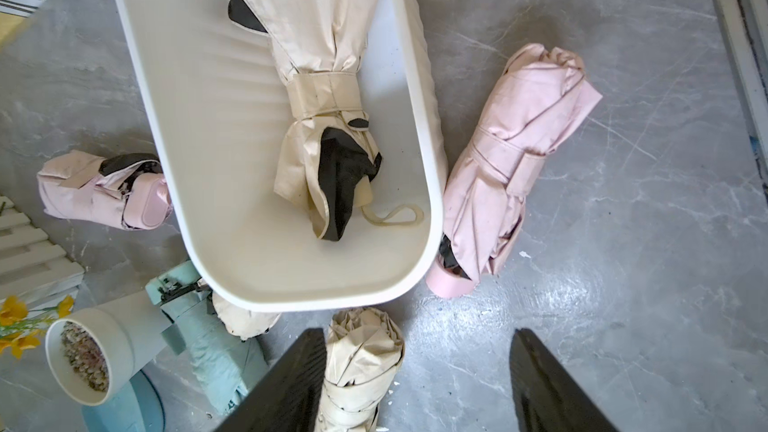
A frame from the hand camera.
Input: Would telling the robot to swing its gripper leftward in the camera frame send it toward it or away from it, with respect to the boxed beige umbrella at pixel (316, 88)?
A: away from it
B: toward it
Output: B
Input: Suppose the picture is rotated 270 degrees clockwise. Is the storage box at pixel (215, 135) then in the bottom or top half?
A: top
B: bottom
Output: B
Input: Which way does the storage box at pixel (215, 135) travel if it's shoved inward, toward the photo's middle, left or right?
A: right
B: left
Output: A
